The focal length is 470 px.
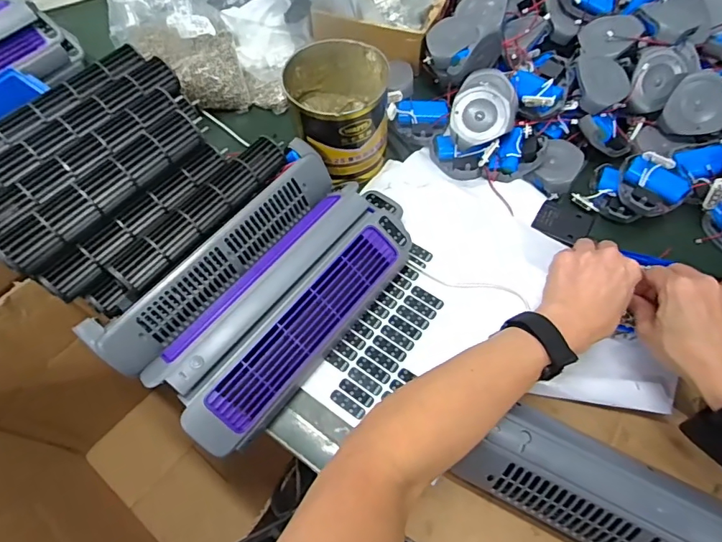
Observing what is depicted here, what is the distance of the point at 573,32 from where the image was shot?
2.116ft

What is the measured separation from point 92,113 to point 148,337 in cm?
25.6

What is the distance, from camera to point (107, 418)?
1043 mm

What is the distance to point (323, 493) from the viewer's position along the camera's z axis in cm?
27.1

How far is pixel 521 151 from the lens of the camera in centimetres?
58.4

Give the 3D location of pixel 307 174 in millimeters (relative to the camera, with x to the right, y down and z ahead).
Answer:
(-61, -108, 532)

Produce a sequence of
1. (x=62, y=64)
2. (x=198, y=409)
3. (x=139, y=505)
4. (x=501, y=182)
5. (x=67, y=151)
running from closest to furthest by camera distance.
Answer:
(x=198, y=409), (x=67, y=151), (x=501, y=182), (x=62, y=64), (x=139, y=505)

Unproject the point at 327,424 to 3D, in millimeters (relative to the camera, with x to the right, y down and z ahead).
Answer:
(-34, 155, 468)

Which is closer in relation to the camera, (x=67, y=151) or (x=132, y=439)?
(x=67, y=151)

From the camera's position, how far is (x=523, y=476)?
0.38 meters

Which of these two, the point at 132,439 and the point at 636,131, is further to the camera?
the point at 132,439

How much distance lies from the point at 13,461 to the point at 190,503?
366 mm

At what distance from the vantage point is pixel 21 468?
814 mm

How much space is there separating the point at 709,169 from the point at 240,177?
56.6 cm

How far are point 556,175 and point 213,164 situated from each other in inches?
16.29

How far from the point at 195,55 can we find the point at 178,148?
0.18 m

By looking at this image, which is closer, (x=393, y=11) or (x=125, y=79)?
(x=125, y=79)

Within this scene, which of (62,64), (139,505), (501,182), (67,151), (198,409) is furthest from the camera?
(139,505)

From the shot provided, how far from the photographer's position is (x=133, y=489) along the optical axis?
3.373 feet

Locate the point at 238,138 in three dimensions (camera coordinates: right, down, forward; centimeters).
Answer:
(-16.5, -17.8, 63.8)

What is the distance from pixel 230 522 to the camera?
1021mm

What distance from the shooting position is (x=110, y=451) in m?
1.05

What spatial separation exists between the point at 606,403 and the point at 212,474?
0.89 m
